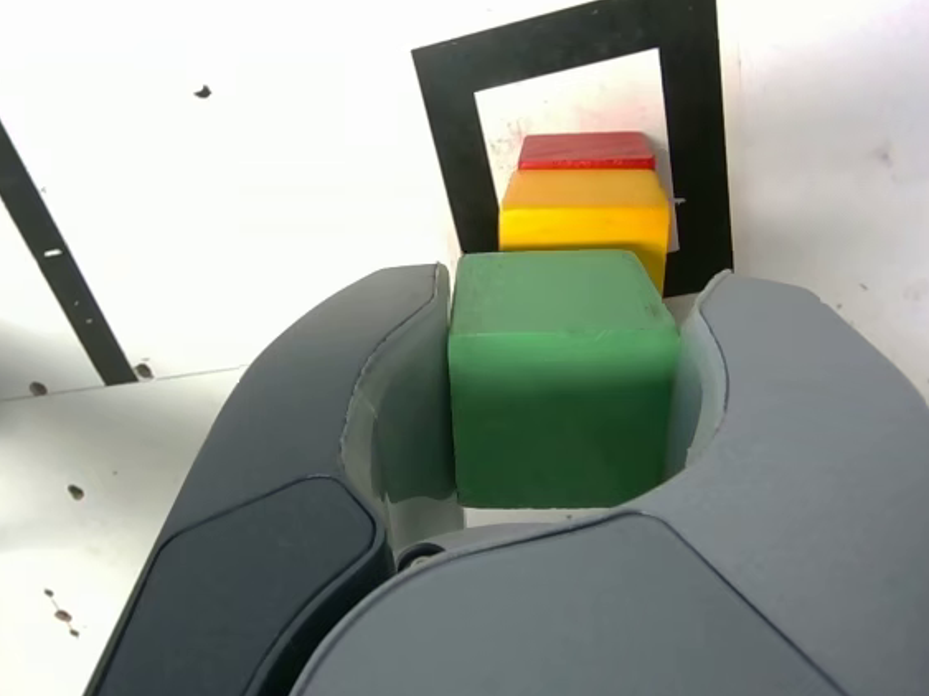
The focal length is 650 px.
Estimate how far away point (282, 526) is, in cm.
7.0
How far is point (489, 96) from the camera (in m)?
0.22
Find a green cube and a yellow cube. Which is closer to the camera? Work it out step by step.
Green cube: at (561, 353), depth ≈ 10.5 cm
Yellow cube: at (555, 210), depth ≈ 15.3 cm
Comparison: 10.5 < 15.3
Closer: green cube
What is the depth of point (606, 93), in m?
0.22
